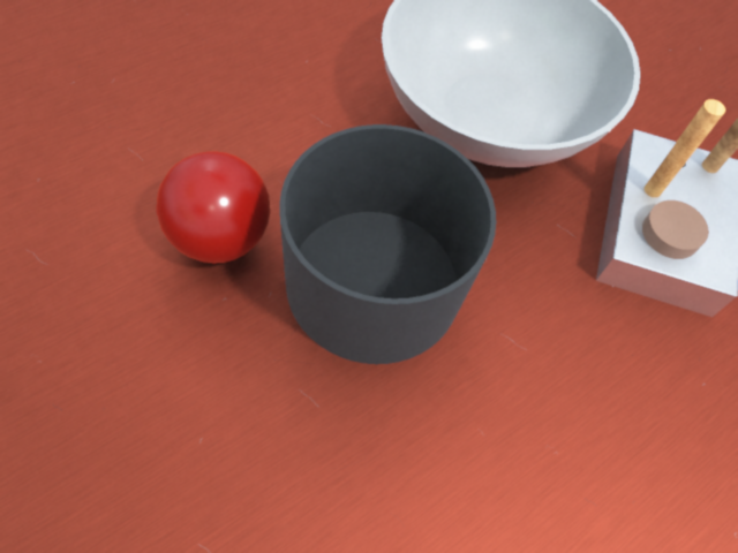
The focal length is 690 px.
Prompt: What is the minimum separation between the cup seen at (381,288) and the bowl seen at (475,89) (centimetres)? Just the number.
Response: 2.4

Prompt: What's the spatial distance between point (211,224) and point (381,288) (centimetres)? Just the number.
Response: 9.1

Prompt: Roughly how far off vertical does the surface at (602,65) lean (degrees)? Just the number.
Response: 25

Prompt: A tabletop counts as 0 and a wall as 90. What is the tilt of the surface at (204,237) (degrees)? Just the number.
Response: 67

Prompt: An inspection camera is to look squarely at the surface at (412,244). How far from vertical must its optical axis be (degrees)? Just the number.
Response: 0

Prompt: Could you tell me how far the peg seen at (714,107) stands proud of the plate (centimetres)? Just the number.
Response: 6.3

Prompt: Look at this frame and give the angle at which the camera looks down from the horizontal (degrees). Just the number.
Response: 60

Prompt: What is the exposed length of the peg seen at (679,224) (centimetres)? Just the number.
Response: 0.9

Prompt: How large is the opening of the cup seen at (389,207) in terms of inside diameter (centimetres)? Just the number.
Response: 8.8

